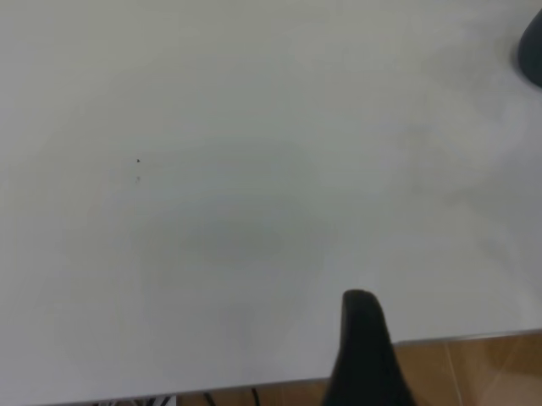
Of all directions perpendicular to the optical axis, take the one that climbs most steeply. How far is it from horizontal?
26°.
